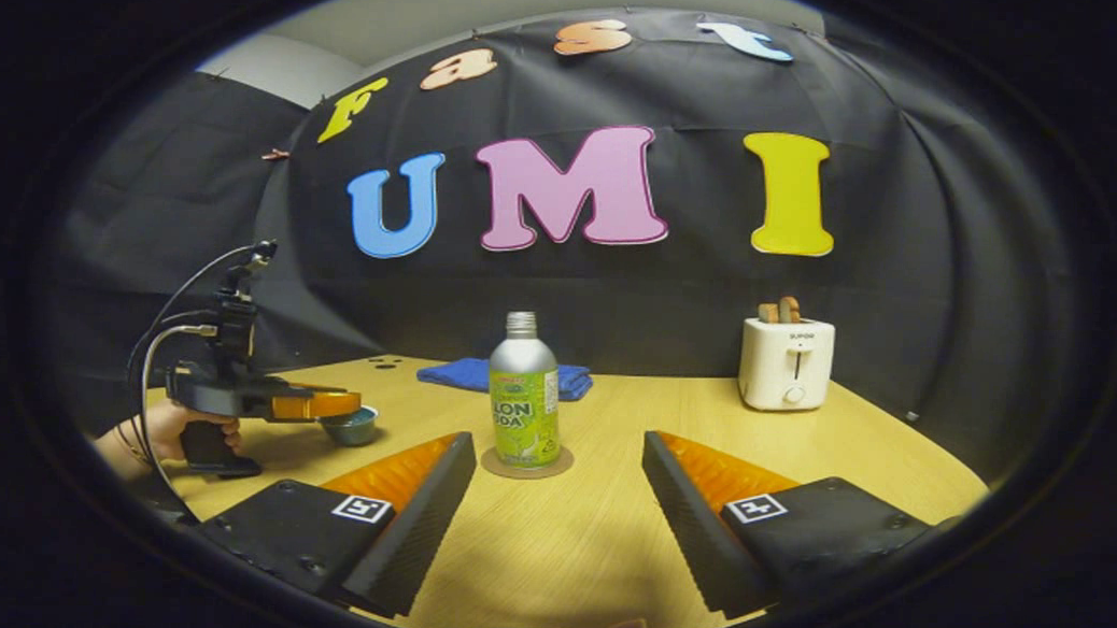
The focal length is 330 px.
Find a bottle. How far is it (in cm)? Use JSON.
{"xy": [525, 401], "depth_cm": 28.3}
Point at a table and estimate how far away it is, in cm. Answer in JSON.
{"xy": [568, 541], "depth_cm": 18.8}
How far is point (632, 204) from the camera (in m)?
0.548
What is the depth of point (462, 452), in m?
0.127
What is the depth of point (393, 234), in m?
0.699
